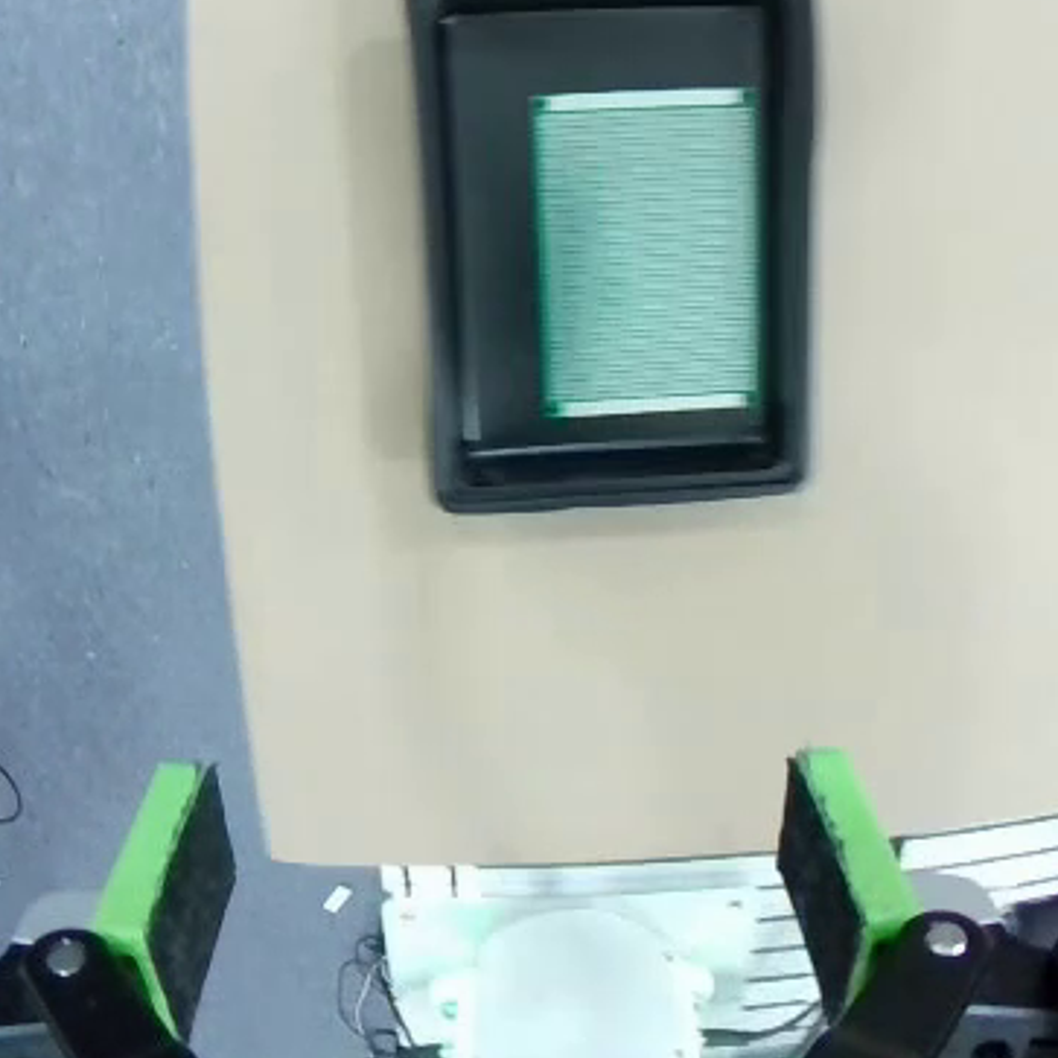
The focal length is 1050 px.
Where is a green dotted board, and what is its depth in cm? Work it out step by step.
Location: (642, 173)
Edges: (643, 90), (657, 413)
Span in pixels = sqrt((657 - 643)^2 + (413 - 90)^2) = 323 px
Real span: about 12.1 cm
Depth = focal length * real span / span in pixels = 1050 * 12.1 / 323 = 39.3 cm
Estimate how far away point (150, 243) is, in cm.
124.0
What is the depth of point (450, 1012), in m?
0.63
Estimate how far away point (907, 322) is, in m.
0.39
